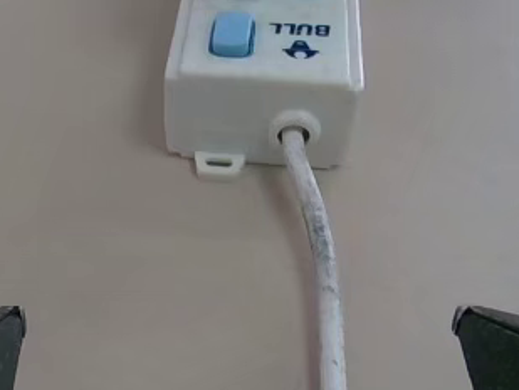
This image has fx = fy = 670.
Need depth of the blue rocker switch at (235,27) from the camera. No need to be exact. Approximately 19 centimetres.
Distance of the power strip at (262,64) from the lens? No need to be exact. Approximately 19 centimetres.
